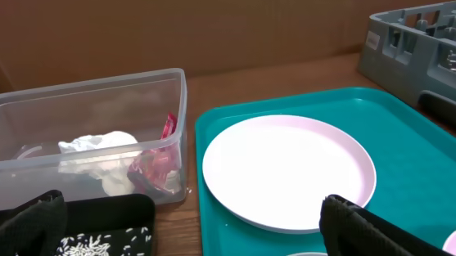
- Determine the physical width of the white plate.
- 7.1 inches
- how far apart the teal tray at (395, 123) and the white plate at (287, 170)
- 7.1 inches
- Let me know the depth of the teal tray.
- 14.3 inches
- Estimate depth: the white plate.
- 12.4 inches
